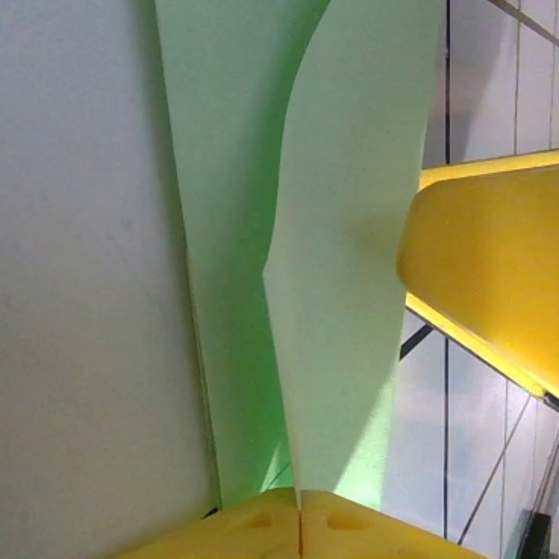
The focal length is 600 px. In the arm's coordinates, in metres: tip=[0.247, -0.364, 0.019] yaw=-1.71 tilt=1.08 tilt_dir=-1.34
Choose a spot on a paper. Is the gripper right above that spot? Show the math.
Paper: at (332, 240)
Going straight down, the gripper lands at: (236, 505)
Gap right in the picture ≈ 0.015 m
Gap up in the picture ≈ 0.044 m
Picture right, in the arm's axes = (cos(yaw), sin(yaw)) = (cos(-1.71), sin(-1.71)) = (-0.139, -0.990)
Picture up, in the arm's axes = (-sin(yaw), cos(yaw)) = (0.990, -0.139)
Move = gap right × picture right + gap up × picture up = 0.015 × (-0.139, -0.990) + 0.044 × (0.990, -0.139) = (0.041, -0.021) m
Goal = tip + move = (0.247, -0.364) + (0.041, -0.021) = (0.288, -0.385) m
Length of the move = √(0.041² + (-0.021)²) = 0.046 m
Lined up (within 0.02 m)? 0.046 ≥ 0.02, so no
